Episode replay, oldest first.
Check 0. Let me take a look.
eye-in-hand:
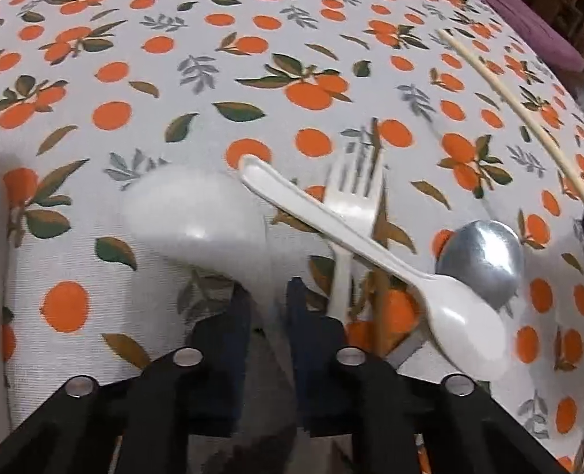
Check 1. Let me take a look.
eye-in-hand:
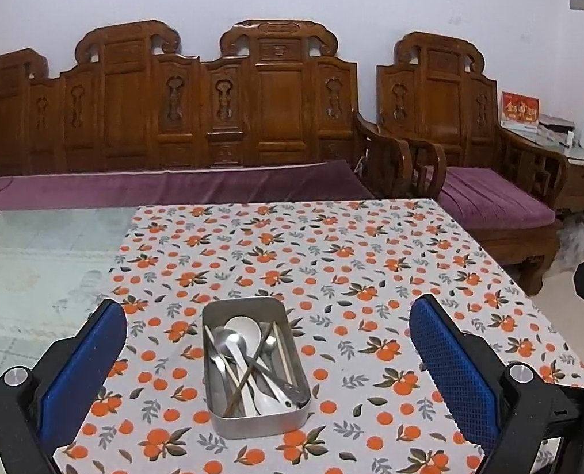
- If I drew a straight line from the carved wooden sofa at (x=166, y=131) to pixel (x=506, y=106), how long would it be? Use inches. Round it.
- 69 in.
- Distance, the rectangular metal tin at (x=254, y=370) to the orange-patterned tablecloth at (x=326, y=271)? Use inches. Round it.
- 11 in.
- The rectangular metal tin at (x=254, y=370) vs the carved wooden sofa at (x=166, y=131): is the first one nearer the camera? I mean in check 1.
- Yes.
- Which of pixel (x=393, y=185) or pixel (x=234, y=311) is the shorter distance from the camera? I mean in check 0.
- Pixel (x=234, y=311).
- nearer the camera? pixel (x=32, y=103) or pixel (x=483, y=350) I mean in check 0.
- Pixel (x=483, y=350).
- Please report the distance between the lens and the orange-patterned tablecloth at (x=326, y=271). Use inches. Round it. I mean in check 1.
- 27 in.
